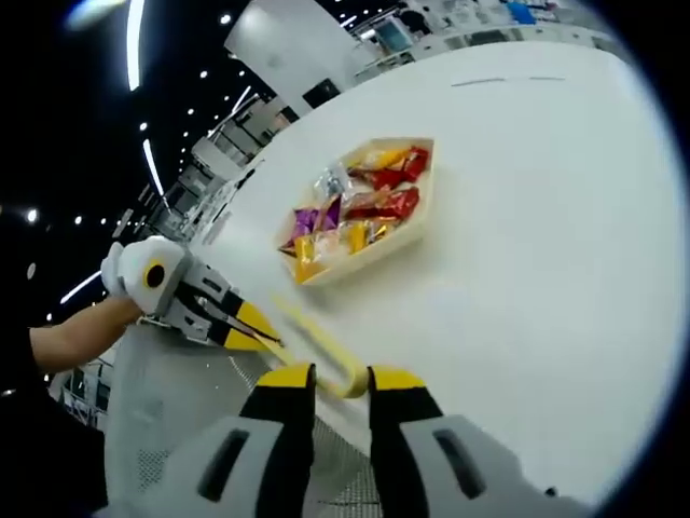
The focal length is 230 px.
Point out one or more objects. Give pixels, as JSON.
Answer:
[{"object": "paper tray", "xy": [423, 216]}]

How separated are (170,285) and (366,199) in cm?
22.2

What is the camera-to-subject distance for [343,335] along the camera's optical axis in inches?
7.04

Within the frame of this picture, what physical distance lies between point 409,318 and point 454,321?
3.3 centimetres

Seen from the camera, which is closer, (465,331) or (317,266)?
(465,331)

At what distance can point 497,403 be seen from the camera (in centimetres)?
8.5

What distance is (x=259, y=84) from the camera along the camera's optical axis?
2.47 meters

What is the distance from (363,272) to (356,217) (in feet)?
0.21

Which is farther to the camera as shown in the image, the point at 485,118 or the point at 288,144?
the point at 288,144

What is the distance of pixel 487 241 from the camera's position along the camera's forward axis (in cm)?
14.1

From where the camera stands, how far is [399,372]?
9.3 centimetres

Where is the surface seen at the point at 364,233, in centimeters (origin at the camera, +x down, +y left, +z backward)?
(-2.8, -2.2, -20.1)

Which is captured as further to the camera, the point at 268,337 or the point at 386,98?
the point at 386,98

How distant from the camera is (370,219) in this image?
222 mm

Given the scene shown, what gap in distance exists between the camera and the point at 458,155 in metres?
0.20

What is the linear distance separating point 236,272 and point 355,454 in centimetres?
37.0

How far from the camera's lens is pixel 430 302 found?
0.15 metres

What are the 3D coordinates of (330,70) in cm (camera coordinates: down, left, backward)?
(-233.8, 11.6, -197.8)
